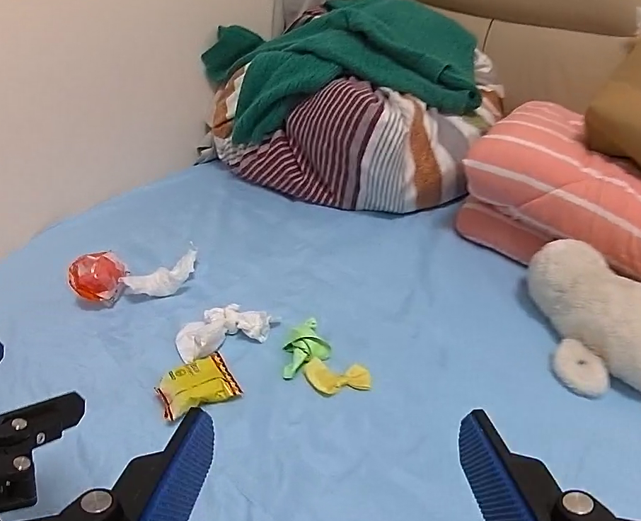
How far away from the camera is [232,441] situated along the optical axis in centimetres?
38.2

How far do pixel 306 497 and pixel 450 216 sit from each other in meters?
0.58

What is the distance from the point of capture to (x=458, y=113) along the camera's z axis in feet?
2.48

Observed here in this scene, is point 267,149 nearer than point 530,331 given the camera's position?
No

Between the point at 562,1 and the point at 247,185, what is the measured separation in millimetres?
867

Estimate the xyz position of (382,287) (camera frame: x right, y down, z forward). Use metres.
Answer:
(0.084, 0.037, 0.591)

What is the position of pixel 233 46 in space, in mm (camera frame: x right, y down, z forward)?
(-205, -505, 924)

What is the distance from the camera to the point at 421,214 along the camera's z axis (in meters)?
0.78

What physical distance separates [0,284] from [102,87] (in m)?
0.43

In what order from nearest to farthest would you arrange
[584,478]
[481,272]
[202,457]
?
[202,457]
[584,478]
[481,272]

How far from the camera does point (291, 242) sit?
27.05 inches

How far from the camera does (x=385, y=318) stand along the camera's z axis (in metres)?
0.54

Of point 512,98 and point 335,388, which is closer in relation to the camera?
point 335,388

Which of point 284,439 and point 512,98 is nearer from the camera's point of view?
point 284,439

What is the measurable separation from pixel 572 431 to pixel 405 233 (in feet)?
1.40

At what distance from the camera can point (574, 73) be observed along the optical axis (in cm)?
83.2

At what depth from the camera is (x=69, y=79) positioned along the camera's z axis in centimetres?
69.1

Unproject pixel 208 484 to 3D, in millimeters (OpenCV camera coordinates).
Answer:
(-102, 196, 342)

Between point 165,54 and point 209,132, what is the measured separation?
0.749ft

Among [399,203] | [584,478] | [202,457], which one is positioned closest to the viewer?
[202,457]

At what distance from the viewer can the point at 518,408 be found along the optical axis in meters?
0.41

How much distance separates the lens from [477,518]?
310 millimetres

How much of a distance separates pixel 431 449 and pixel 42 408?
0.34 metres
